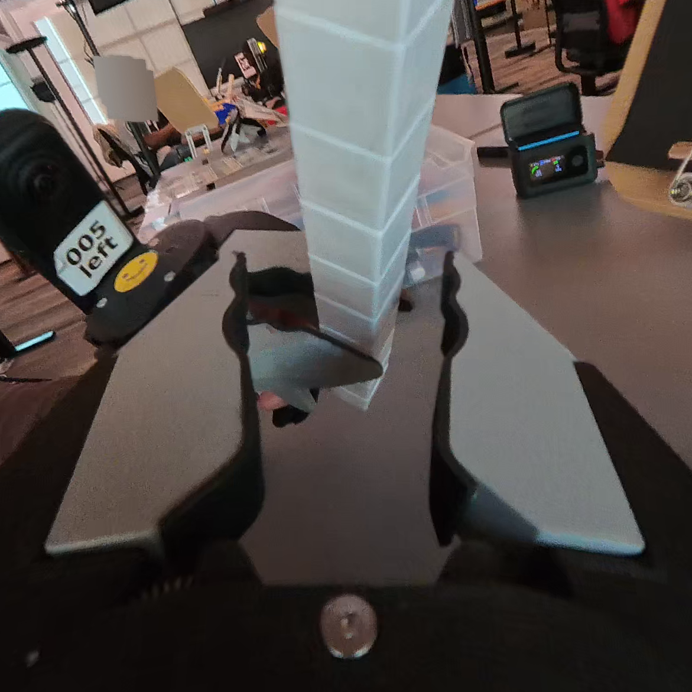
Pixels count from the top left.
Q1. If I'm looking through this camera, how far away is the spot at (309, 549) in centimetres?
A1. 24.5

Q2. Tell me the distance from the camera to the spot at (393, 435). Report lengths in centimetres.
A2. 28.6

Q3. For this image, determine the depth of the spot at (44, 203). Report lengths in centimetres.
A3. 19.4

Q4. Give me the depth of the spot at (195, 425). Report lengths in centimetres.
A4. 7.9

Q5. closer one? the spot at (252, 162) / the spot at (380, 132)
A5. spot at (380, 132)

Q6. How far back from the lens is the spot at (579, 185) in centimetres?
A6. 45.9

